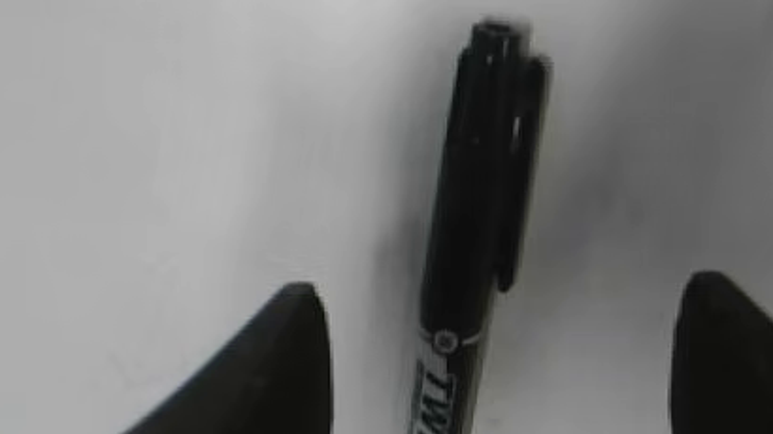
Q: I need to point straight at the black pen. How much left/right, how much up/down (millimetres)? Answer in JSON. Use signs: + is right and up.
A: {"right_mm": 0, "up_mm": 25}
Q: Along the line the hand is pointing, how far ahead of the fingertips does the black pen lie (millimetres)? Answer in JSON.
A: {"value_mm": 26}
